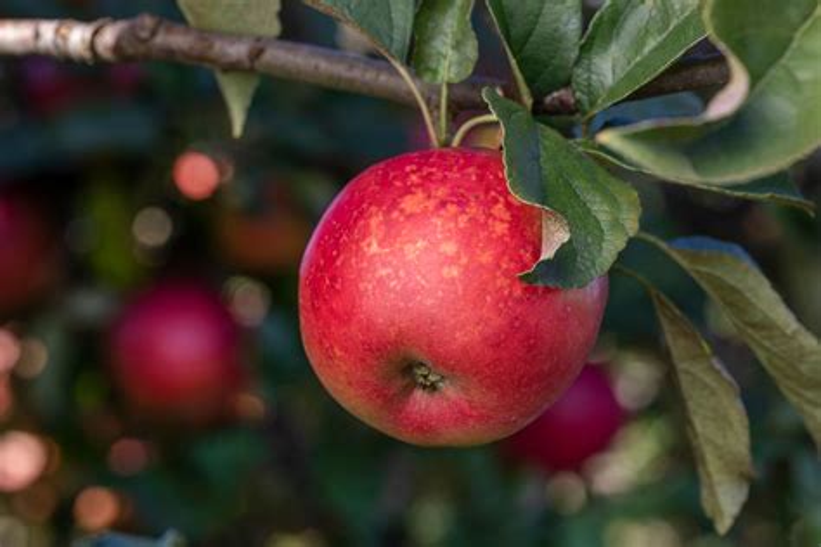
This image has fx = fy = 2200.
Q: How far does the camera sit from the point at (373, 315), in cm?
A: approx. 51.5 cm
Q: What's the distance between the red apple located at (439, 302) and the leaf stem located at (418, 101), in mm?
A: approx. 75 mm
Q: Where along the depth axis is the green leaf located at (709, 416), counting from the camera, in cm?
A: approx. 58.0 cm
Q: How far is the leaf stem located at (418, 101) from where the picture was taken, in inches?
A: approx. 22.2 in
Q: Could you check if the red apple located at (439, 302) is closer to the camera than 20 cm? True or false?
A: false
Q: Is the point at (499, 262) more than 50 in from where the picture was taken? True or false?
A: false
